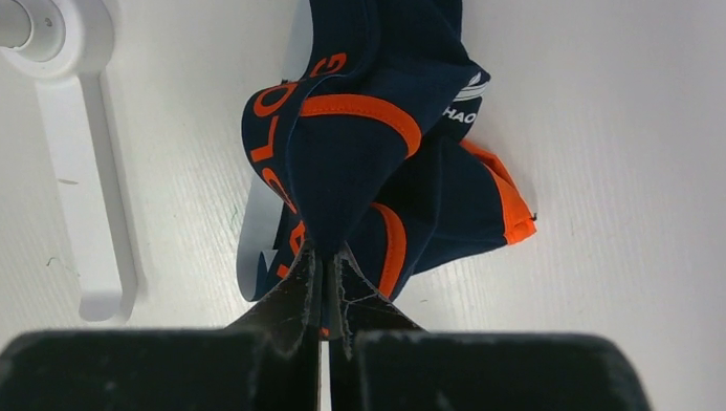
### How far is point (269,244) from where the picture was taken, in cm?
About 29.4 centimeters.

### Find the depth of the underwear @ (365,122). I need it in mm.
About 163 millimeters.

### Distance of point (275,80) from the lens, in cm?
About 26.7 centimeters.

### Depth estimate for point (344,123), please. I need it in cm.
About 16.0 centimeters.

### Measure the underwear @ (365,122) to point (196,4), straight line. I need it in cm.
About 16.1 centimeters.

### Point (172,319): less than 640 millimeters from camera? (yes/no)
Yes.

